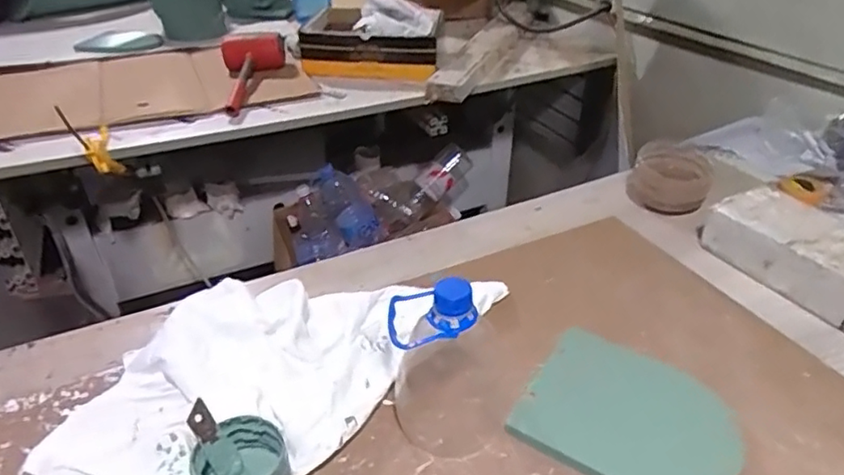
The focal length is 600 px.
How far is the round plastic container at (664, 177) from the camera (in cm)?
81.1
